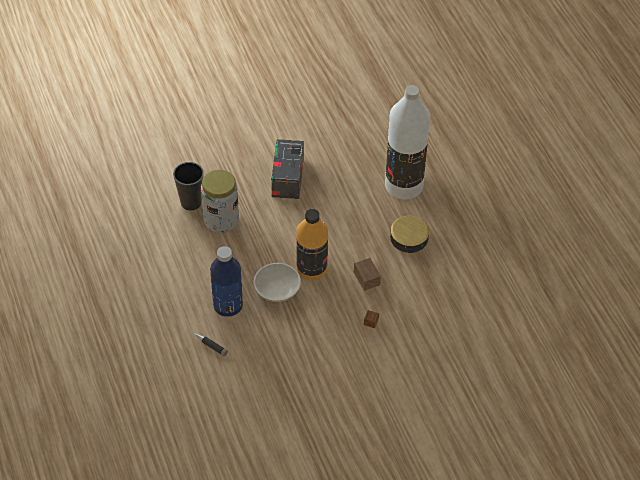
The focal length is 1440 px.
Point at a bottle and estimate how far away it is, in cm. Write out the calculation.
Position in the image: (226, 283)
Edges: (211, 282), (241, 280)
Size in the image = √((241 - 211)² + (282 - 280)²) = 30 px
Real size ≈ 6.2 cm
Depth = focal length × real size / size in the image = 1440 × 6.2 / 30 = 297.6 cm
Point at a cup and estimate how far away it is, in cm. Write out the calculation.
Position in the image: (189, 184)
Edges: (188, 162), (188, 209)
Size in the image = 209 - 162 = 47 px
Real size ≈ 10.7 cm
Depth = focal length × real size / size in the image = 1440 × 10.7 / 47 = 327.8 cm
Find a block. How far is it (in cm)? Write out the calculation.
Position in the image: (367, 274)
Edges: (360, 261), (373, 287)
Size in the image = √((373 - 360)² + (287 - 261)²) = 29 px
Real size ≈ 6.3 cm
Depth = focal length × real size / size in the image = 1440 × 6.3 / 29 = 312.8 cm
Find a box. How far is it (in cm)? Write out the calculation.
Position in the image: (287, 169)
Edges: (284, 197), (290, 140)
Size in the image = √((290 - 284)² + (197 - 140)²) = 57 px
Real size ≈ 13.3 cm
Depth = focal length × real size / size in the image = 1440 × 13.3 / 57 = 336.0 cm
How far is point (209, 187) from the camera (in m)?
3.12
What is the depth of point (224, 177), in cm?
313.6
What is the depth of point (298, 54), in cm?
355.9
